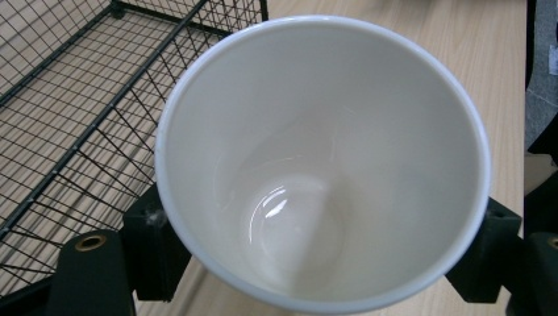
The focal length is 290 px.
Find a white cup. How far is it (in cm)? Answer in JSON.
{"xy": [323, 163], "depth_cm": 12.3}
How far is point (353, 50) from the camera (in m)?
0.070
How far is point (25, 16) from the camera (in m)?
0.336
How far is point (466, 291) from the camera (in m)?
0.070
